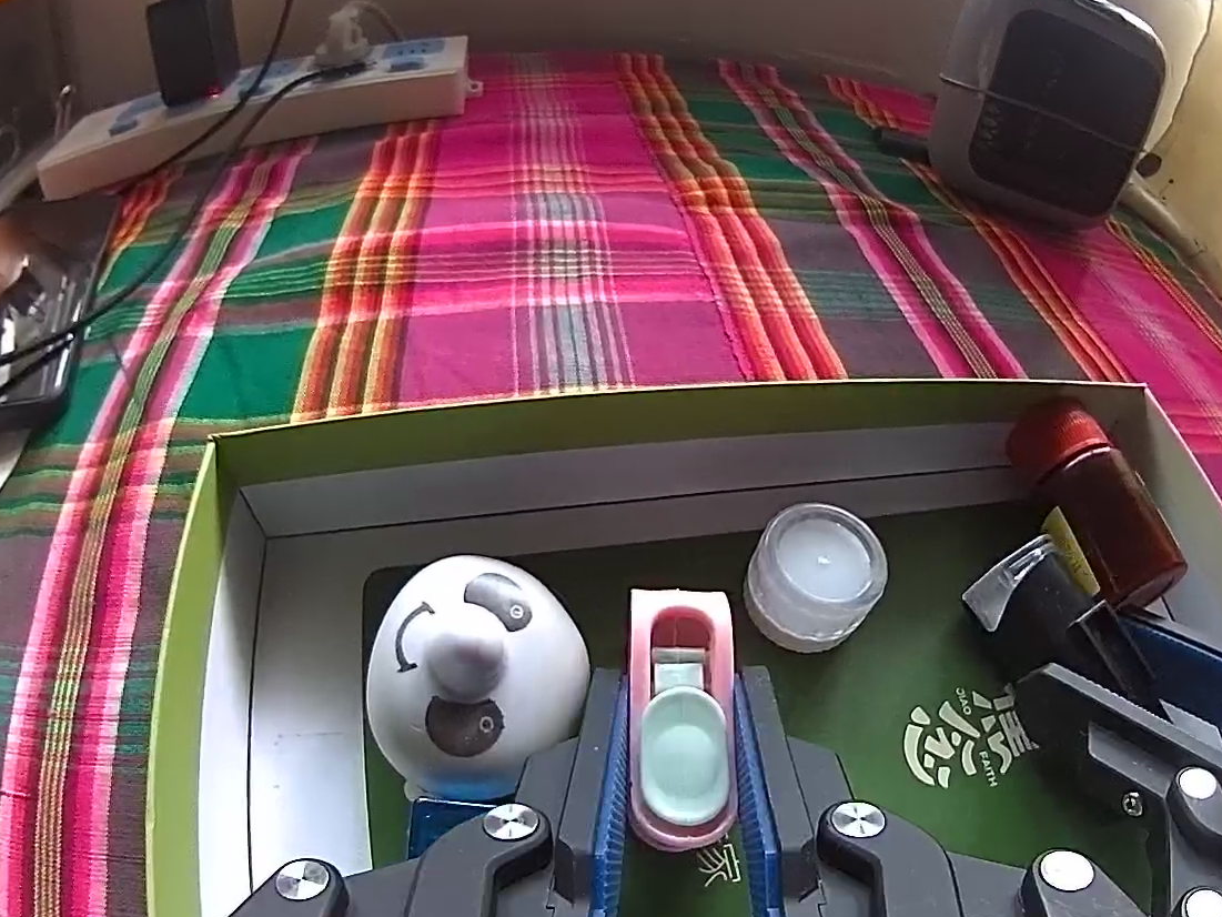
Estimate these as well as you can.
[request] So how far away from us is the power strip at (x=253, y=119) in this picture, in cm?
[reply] 22.8 cm.
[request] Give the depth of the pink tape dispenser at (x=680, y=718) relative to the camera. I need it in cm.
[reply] 10.7 cm.
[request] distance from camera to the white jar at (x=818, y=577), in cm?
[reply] 13.2 cm.
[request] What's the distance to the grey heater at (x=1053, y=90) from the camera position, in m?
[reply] 0.245 m.
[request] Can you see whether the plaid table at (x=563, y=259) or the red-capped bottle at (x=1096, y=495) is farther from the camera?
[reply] The plaid table.
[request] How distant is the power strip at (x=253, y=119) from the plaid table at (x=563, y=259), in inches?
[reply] 7.1 in.
